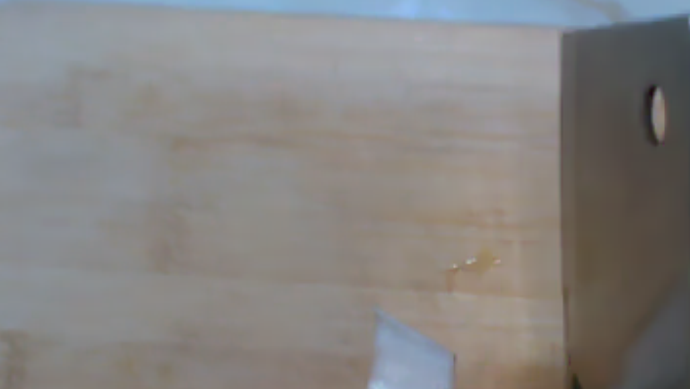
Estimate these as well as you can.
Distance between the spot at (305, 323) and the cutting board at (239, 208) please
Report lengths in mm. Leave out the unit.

39

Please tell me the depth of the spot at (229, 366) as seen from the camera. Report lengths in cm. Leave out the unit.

26.1

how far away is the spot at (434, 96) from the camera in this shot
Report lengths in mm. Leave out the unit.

255

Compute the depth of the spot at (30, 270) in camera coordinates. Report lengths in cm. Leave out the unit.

27.1

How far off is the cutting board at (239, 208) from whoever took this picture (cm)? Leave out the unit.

26.3

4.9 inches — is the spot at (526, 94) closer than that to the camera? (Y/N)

N

